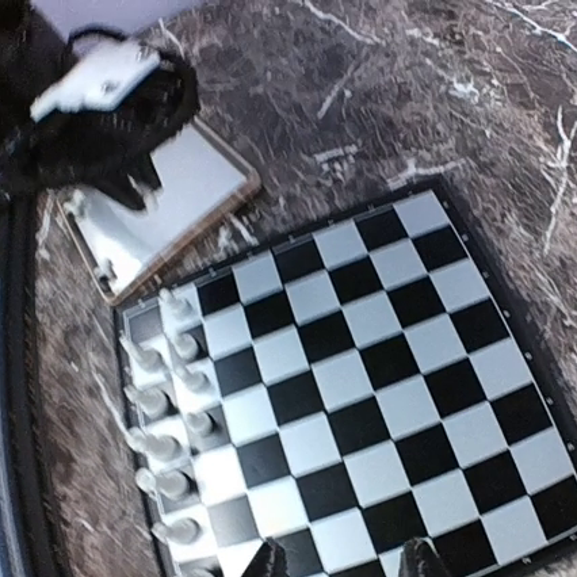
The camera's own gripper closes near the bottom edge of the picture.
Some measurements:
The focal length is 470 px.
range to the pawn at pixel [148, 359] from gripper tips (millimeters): 258
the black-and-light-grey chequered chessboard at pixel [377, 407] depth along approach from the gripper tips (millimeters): 171
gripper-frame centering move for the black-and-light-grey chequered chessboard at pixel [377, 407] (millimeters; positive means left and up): [-20, -79]
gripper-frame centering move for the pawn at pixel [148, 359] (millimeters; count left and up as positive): [139, -68]
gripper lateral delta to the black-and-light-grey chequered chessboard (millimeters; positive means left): -20
